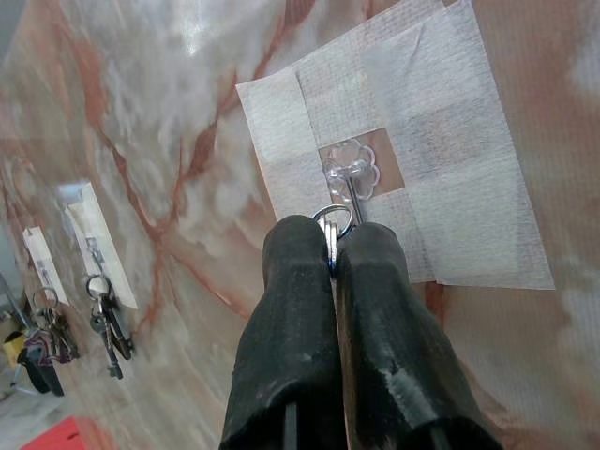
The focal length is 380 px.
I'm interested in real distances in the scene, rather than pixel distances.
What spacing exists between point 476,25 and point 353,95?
43 millimetres

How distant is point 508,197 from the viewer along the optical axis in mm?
109

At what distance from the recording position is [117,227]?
1.006 feet

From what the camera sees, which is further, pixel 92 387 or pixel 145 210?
pixel 92 387

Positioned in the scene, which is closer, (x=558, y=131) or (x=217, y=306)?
(x=558, y=131)

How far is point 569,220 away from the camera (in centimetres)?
10.1

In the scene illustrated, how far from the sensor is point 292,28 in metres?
0.142

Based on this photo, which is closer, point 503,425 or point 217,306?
point 503,425

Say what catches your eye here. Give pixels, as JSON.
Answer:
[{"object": "thin metal key ring", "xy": [335, 222]}, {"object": "clear plastic hook", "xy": [350, 173]}]

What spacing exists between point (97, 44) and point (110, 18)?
0.027m

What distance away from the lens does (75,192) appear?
353mm

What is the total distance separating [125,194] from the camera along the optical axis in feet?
0.919

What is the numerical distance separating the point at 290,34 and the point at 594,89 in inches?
3.95

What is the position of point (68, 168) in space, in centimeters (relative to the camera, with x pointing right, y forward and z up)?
(-21.4, 34.8, 5.2)

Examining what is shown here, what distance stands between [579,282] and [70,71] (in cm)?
34.1

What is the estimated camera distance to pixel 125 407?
17.35 inches

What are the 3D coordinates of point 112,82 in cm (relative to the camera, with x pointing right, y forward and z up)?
(-12.5, 24.8, 9.4)

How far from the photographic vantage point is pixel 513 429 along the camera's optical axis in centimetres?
12.8
